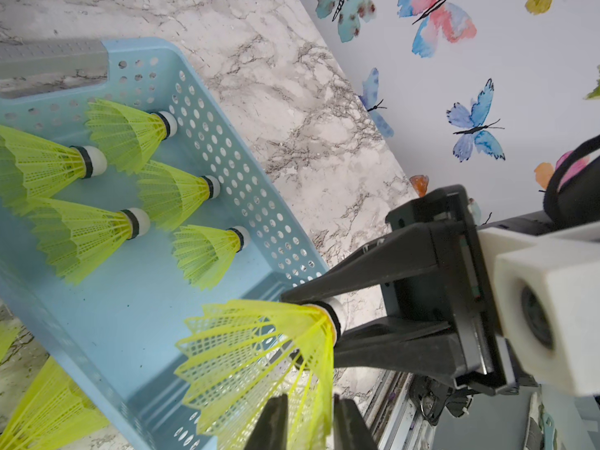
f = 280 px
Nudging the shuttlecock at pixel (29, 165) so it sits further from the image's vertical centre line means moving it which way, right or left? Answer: left
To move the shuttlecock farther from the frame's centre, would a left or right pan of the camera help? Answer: right
